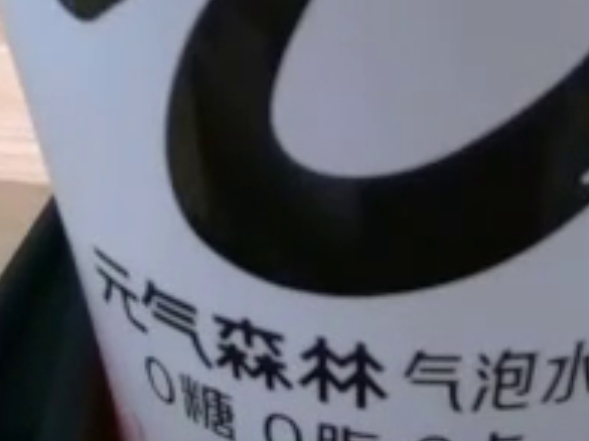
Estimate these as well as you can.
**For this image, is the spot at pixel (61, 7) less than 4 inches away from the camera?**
yes

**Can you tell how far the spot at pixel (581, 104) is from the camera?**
~2.2 inches

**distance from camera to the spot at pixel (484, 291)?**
~2.5 inches

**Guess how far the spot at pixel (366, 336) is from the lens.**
~2.6 inches

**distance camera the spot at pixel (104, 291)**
~3.0 inches

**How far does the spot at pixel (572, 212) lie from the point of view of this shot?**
~2.4 inches

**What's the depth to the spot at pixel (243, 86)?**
~2.2 inches

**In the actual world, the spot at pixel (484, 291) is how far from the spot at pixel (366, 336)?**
~0.3 inches

